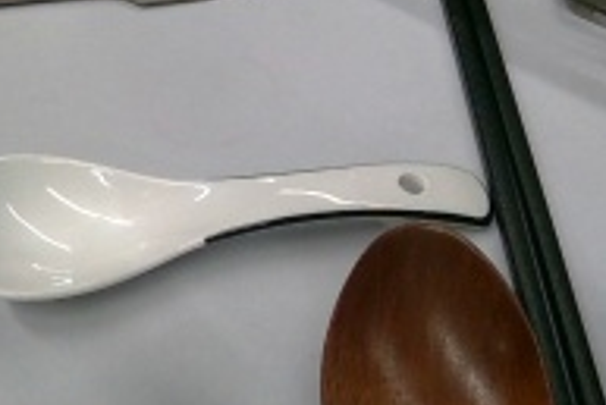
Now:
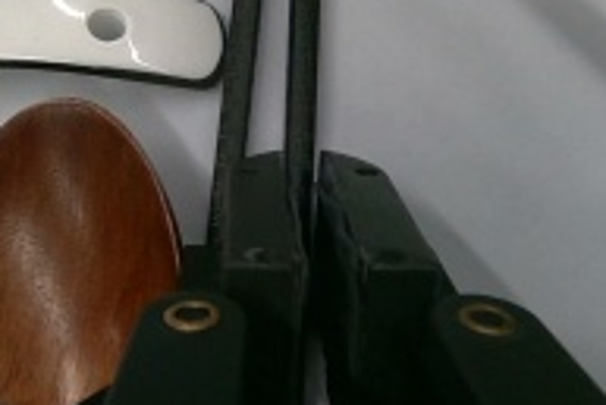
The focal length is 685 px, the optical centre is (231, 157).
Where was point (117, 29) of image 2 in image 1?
[419, 186]
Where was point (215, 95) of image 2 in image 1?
[493, 230]
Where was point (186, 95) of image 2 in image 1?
[476, 230]
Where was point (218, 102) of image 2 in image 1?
[493, 237]
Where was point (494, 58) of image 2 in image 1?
out of view
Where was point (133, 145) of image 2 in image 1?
[468, 251]
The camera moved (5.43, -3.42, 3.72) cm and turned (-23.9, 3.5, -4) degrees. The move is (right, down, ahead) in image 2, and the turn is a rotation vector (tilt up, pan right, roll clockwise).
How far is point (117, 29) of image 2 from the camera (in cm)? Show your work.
Same point in image 1: (419, 186)
Lens distortion: small
Corrected for the turn = (419, 186) rotated by (23.9, -3.5, 4) degrees = (393, -98)
Disparity in x = 393 - 117 = 276 px
Pixels from centre = 393 - 231 = 162 px
Depth = (focal length * move right - pixels from centre * move ahead) / disparity = (685 * 5.43 - 162 * 3.72) / 276 = (3719.55 - 602.64) / 276 = 3116.91 / 276 = 11.3 cm
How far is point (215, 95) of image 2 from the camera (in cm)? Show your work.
Same point in image 1: (493, 230)
Lens distortion: small
Corrected for the turn = (493, 230) rotated by (23.9, -3.5, 4) degrees = (459, -44)
Disparity in x = 459 - 215 = 244 px
Pixels from centre = 459 - 231 = 228 px
Depth = (focal length * move right - pixels from centre * move ahead) / disparity = (685 * 5.43 - 228 * 3.72) / 244 = (3719.55 - 848.16) / 244 = 2871.39 / 244 = 11.8 cm
